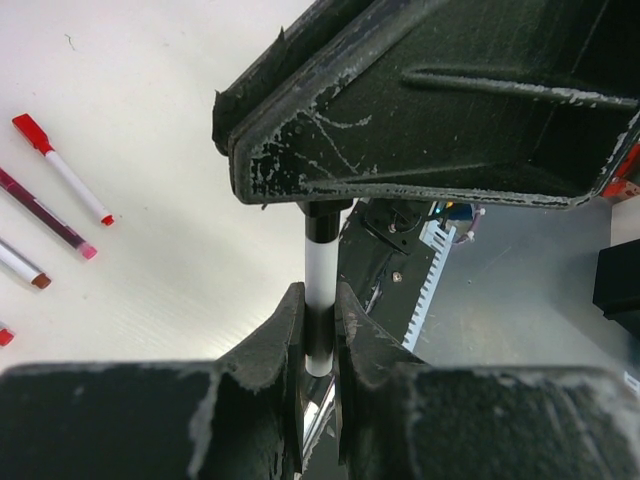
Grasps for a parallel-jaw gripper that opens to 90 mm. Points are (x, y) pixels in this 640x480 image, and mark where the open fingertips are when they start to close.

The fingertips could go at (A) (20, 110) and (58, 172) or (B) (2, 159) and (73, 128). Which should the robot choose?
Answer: B

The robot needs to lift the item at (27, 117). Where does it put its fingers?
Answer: [[48, 184], [85, 164]]

